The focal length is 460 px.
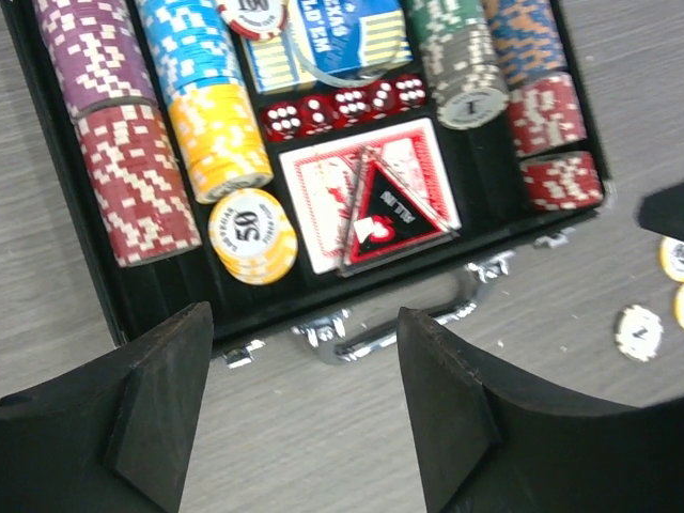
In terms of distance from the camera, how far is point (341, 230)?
0.246m

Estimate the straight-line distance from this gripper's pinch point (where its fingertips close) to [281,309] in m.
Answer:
0.078

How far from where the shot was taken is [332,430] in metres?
0.269

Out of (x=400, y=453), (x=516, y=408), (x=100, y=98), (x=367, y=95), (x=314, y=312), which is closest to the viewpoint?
(x=516, y=408)

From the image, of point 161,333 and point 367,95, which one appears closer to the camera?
point 161,333

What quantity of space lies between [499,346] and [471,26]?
0.631 ft

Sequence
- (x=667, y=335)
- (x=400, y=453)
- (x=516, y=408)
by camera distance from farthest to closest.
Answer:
(x=667, y=335) → (x=400, y=453) → (x=516, y=408)

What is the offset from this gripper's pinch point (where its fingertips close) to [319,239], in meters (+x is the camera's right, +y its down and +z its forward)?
(0.001, -0.027, 0.094)

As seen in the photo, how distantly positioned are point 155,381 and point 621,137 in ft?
1.190

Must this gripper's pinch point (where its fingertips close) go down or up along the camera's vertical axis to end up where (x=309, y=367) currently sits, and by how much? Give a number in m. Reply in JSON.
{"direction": "down", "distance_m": 0.045}

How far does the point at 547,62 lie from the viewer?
0.266 m

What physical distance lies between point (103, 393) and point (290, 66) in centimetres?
20.5

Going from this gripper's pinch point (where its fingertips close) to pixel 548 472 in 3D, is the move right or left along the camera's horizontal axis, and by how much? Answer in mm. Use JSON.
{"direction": "right", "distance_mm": 39}

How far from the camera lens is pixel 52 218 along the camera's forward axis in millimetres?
227

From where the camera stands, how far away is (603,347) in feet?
1.085

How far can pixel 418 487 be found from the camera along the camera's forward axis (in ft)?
0.933

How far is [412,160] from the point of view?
260 mm

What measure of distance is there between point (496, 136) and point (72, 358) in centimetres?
27.2

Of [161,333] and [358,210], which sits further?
[358,210]

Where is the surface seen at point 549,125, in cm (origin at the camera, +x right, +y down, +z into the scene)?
(11.7, -7.4, 26.8)

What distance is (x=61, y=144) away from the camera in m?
0.205

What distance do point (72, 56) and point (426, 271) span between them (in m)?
0.197

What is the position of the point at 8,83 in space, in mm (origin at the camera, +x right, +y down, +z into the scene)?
(-170, -88, 222)

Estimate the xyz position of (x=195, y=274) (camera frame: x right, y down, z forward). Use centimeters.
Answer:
(-7.6, 0.9, 23.5)

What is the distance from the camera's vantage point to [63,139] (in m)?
0.206

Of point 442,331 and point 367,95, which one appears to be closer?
point 442,331

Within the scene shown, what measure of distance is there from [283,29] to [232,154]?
0.258 ft
